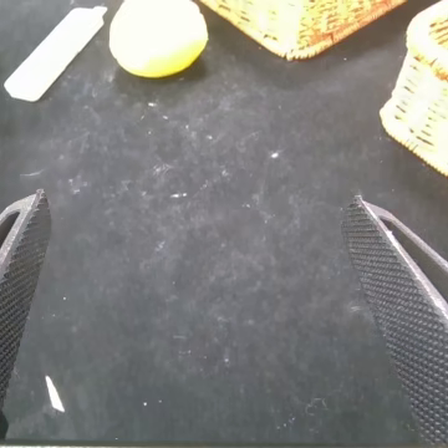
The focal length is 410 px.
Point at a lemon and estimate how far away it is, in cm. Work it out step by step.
Location: (159, 30)
Edges: (110, 39), (207, 39)
Apparent size = 207 - 110 = 97 px
Real size ≈ 8.1 cm
Depth = focal length × real size / apparent size = 410 × 8.1 / 97 = 34.2 cm
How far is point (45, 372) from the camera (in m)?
0.240
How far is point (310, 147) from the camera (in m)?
0.288
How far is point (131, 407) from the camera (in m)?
0.220
